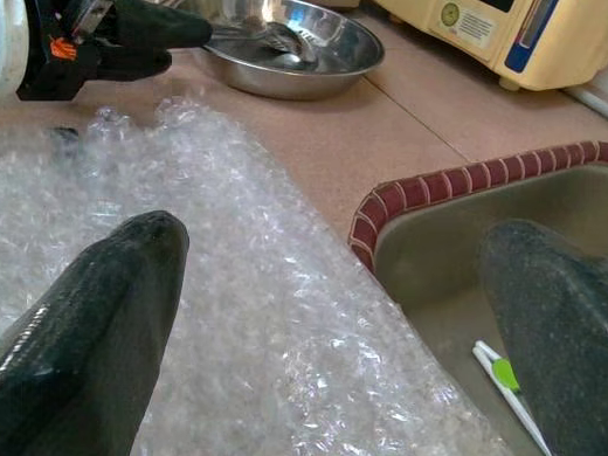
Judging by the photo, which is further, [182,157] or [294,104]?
[294,104]

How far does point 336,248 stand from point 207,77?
20.9cm

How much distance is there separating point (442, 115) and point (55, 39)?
0.266 m

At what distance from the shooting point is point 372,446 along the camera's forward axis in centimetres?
12.1

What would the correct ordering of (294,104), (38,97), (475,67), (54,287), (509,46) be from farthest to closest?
(475,67) > (509,46) > (294,104) > (38,97) > (54,287)

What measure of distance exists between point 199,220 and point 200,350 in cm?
5.2

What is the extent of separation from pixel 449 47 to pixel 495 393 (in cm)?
33.1

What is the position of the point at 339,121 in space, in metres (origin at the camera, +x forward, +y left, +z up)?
(0.317, -0.024, 0.074)

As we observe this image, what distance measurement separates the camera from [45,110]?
0.853ft

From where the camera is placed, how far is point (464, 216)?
0.310 metres

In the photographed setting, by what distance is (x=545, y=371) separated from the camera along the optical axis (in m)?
0.078

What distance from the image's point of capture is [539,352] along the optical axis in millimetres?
79

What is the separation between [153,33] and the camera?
9.96 inches

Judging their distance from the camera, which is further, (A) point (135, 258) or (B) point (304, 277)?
(B) point (304, 277)

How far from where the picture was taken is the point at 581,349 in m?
0.068

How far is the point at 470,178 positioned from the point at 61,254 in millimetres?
243

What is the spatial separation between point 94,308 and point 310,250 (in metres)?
0.105

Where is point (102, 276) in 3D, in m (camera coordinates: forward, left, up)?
(0.069, 0.030, -0.007)

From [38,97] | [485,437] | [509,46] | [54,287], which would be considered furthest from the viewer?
[509,46]

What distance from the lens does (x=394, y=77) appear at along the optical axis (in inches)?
15.42

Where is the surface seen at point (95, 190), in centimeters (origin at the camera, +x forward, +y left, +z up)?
(18.0, 8.1, 1.5)

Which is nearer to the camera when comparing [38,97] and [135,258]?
[135,258]

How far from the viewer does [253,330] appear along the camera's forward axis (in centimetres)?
14.3
